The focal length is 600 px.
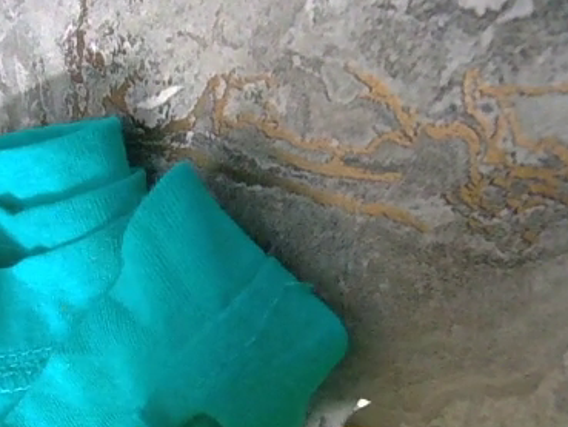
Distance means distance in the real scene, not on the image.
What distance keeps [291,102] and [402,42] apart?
0.68 inches

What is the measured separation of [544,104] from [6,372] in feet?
0.32

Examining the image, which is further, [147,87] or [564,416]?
[147,87]

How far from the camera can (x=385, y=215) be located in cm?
7.8

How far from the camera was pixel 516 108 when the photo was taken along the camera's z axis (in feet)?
0.22

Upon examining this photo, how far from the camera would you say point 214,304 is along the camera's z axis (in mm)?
82

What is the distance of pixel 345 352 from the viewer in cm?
8.8

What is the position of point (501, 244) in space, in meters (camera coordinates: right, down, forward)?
(0.025, 0.004, 0.071)

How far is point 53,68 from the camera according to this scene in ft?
0.36

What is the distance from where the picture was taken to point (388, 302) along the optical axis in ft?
0.27

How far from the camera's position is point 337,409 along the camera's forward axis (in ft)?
0.30

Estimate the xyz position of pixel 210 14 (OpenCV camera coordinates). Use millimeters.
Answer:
(-11, -28, 86)

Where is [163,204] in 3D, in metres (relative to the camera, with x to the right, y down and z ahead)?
(-0.017, -0.001, 0.083)

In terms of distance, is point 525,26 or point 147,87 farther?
point 147,87

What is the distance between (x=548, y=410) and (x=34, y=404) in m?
0.08

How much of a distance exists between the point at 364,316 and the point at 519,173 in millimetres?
29

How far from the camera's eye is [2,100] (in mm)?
121

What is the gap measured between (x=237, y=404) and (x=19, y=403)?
0.05 m

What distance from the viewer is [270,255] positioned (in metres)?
0.09
